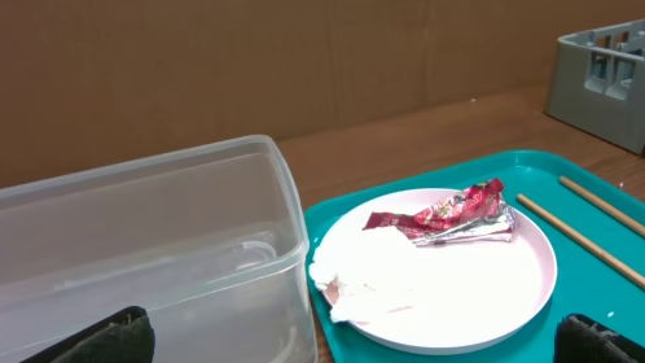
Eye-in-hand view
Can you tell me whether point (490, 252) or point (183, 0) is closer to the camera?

point (490, 252)

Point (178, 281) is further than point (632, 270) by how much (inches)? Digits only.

3.1

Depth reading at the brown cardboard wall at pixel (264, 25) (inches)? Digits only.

21.7

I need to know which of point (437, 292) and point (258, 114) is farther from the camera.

point (258, 114)

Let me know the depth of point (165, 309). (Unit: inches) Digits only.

8.5

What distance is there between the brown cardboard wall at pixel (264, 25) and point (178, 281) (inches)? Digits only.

13.4

